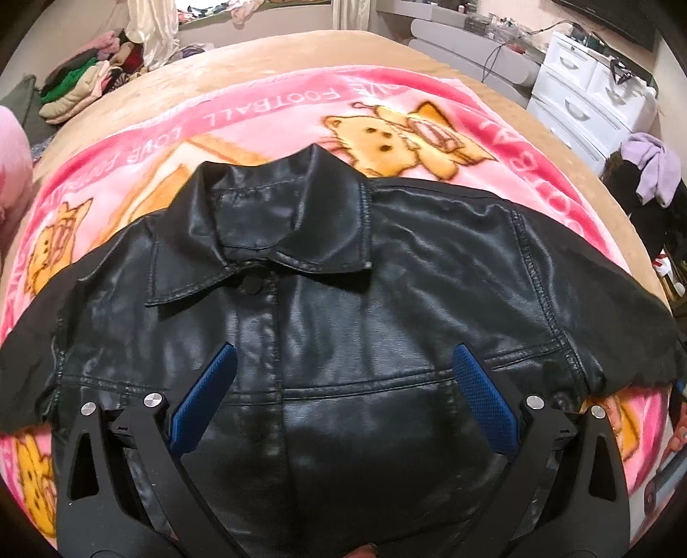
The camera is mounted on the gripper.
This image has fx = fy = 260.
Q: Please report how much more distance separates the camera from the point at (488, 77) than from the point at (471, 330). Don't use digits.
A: Eighty-two centimetres
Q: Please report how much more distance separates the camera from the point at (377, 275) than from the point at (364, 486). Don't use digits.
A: Seven centimetres
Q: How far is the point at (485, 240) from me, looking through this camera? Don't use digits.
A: Nineteen centimetres
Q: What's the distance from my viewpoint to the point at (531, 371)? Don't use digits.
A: Thirteen centimetres
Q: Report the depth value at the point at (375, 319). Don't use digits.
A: Eighteen centimetres
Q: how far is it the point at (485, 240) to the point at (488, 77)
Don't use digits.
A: One hundred forty-eight centimetres
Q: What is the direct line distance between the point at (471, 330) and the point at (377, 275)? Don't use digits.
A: Eight centimetres
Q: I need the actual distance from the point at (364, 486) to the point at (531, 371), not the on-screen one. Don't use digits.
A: Thirteen centimetres
